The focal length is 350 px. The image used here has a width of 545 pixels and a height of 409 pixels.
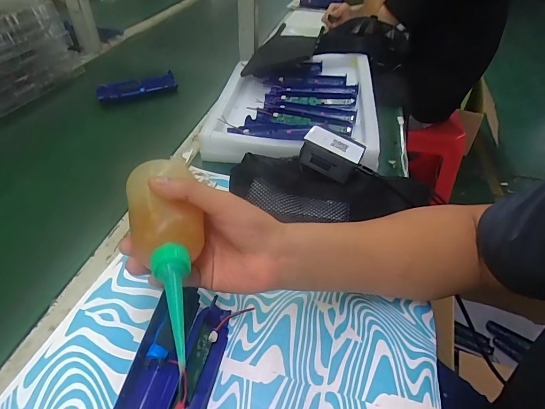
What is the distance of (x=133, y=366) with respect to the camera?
1.071 feet

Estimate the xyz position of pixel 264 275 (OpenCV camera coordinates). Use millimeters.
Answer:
(-8, 64, 316)

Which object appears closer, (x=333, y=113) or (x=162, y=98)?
(x=333, y=113)

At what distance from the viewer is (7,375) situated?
0.318m

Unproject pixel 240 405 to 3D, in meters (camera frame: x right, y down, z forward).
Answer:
(-0.028, 0.176, 0.307)

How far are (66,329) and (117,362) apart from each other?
0.068 m

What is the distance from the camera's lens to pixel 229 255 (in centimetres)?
32.6

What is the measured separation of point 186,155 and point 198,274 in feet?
1.046

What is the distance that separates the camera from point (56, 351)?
13.15 inches

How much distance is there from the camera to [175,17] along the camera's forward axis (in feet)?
4.144

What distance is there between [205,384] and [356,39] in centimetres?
80.3

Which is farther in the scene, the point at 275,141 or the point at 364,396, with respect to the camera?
the point at 275,141

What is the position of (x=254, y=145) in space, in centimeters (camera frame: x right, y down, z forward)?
(-2.9, -9.4, 54.9)

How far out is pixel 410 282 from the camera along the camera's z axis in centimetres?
36.1

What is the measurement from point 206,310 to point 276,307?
0.078 m

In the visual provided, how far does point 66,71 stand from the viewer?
838 mm

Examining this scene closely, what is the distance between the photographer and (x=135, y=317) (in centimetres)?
36.5

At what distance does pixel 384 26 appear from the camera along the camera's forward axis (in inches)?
32.96

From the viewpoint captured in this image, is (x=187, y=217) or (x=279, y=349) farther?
(x=279, y=349)

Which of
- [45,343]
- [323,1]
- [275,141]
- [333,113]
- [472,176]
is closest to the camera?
[45,343]

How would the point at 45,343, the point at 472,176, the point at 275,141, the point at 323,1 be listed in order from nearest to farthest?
the point at 45,343 → the point at 275,141 → the point at 323,1 → the point at 472,176

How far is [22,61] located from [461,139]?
4.428 ft

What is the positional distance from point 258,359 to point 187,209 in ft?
0.532
